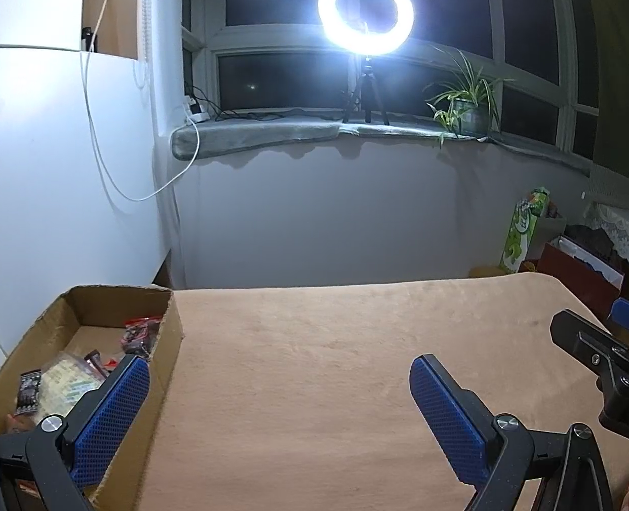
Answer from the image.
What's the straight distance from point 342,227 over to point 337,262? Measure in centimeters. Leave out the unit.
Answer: 11.0
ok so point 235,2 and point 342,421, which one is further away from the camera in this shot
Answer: point 235,2
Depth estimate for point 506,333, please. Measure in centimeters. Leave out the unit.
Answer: 36.5
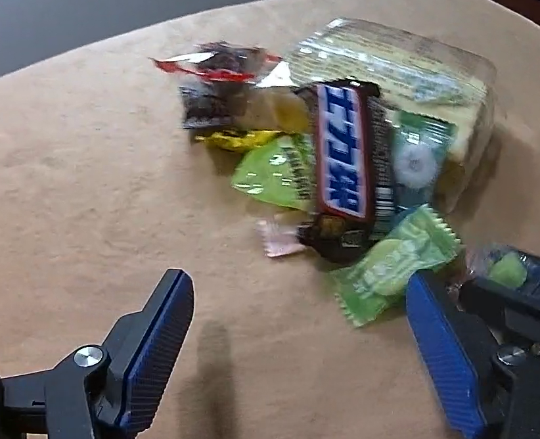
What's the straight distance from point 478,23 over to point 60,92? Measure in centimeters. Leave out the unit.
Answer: 37.0
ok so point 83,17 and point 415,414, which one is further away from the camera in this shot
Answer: point 83,17
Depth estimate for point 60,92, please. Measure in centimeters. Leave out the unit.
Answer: 24.0
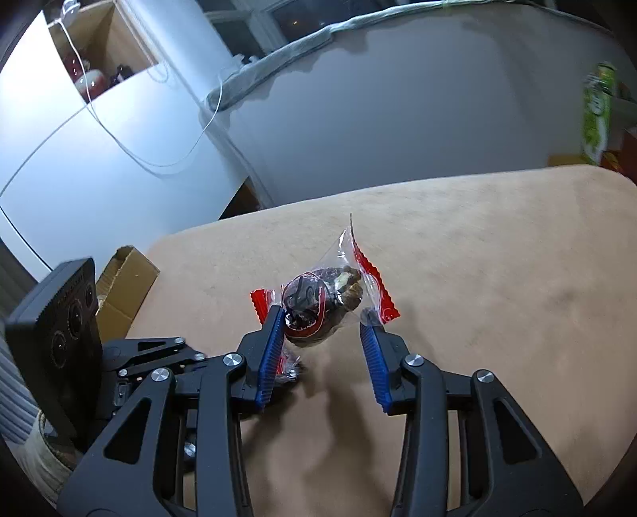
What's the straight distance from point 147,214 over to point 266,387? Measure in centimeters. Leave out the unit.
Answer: 59.3
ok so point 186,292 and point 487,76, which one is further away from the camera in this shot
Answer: point 487,76
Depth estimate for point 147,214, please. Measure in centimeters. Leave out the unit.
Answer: 48.8
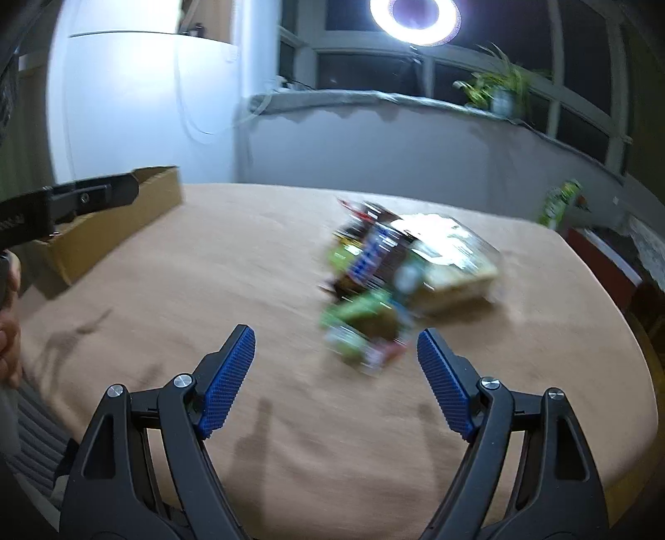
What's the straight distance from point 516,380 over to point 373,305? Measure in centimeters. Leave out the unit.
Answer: 12.2
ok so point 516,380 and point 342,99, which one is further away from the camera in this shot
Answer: point 342,99
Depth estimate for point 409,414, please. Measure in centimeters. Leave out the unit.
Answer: 12.4
